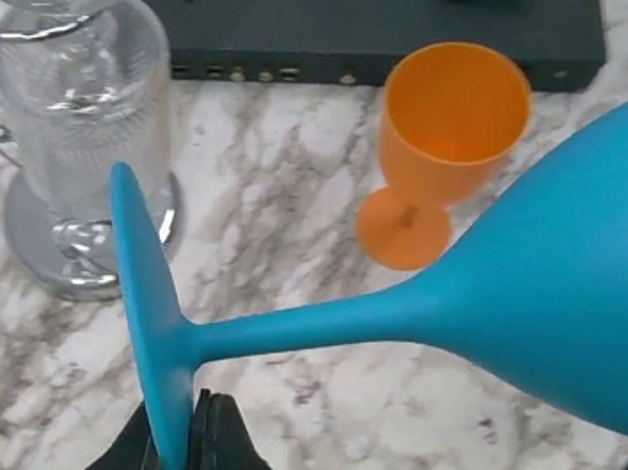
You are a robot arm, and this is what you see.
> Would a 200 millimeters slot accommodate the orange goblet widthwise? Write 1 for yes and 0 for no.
1
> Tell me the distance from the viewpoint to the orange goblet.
438 millimeters
